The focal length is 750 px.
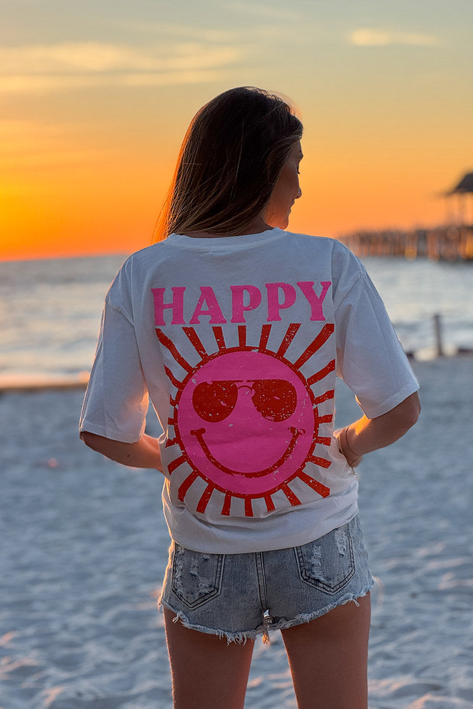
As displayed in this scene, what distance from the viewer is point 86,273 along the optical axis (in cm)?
7450

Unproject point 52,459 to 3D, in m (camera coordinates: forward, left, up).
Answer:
(7.31, 1.79, -1.02)

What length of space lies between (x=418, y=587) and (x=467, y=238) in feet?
163

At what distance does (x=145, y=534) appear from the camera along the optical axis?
5.11m

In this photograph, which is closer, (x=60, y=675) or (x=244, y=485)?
(x=244, y=485)

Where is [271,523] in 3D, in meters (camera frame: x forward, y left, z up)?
(1.43, -0.07, -0.32)

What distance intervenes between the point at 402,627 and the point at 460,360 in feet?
34.4

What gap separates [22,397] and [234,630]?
35.2ft

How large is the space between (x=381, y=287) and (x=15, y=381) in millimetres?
32034

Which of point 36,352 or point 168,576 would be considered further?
point 36,352

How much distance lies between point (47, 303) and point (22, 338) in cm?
1559

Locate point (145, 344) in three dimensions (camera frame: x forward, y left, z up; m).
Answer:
(1.45, 0.18, 0.02)

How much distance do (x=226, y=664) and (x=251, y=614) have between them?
115 mm

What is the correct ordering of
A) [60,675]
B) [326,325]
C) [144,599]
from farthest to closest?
[144,599]
[60,675]
[326,325]

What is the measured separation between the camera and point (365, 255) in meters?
73.9

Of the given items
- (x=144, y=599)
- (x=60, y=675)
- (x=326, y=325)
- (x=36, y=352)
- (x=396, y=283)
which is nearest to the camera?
(x=326, y=325)

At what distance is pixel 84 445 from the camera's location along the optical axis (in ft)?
25.1

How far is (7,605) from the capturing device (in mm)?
3998

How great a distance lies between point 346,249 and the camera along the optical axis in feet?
4.68

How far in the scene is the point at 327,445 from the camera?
1461 mm

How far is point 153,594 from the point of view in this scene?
4117 millimetres

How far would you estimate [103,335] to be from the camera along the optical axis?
1.46m

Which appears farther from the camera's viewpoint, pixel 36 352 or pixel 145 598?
pixel 36 352
